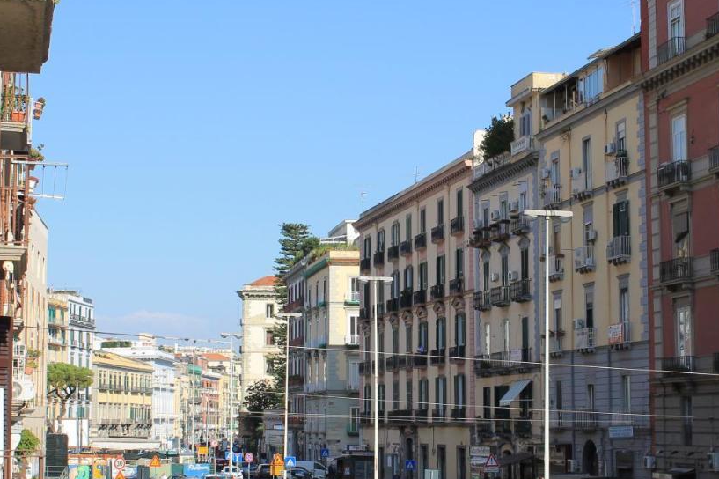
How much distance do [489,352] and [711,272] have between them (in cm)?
2593

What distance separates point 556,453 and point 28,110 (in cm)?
3606

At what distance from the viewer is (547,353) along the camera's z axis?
4729 centimetres

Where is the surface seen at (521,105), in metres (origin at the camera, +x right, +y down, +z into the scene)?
(8.27, -6.85, 70.59)

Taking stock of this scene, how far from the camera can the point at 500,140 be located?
76664 mm

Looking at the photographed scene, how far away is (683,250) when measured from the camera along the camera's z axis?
51358mm

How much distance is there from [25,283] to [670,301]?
2446cm

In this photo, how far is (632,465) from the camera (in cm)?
5540

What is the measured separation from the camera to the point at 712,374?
157ft

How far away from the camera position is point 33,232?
197ft

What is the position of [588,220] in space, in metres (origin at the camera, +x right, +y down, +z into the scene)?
(10.04, -0.83, 60.54)

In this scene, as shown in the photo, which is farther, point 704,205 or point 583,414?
point 583,414

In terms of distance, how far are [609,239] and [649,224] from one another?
388 centimetres

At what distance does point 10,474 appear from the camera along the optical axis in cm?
1564

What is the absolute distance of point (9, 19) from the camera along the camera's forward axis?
1382 centimetres

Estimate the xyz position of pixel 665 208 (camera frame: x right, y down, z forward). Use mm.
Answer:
(11655, -1189, 52465)

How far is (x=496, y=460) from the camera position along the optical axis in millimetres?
67588

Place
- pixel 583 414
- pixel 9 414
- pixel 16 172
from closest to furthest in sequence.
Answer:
1. pixel 9 414
2. pixel 16 172
3. pixel 583 414

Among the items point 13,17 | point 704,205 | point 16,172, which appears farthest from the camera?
point 704,205

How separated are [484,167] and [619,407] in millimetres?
21086

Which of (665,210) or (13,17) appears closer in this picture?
(13,17)

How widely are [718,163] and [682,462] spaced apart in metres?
11.3
